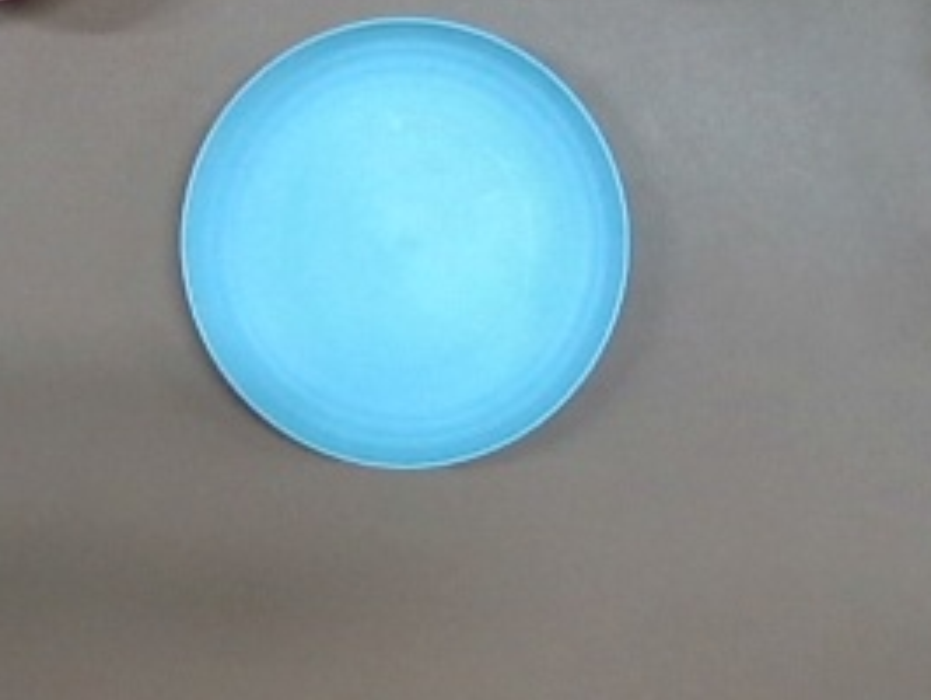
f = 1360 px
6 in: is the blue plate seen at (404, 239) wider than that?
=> Yep
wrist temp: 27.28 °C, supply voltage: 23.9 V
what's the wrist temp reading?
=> 27.28 °C
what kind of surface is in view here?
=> It's a plain, grey-brown surface.
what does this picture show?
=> It shows an empty round light blue plate on a plain grey-brown surface, seen from above.
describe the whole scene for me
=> A round, light blue plate with a thin pale rim sits on a plain grey-brown surface, seen from above. It looks empty, and most of the surface around it is bare. A bit of something dark and blurry pokes in at the top left corner.
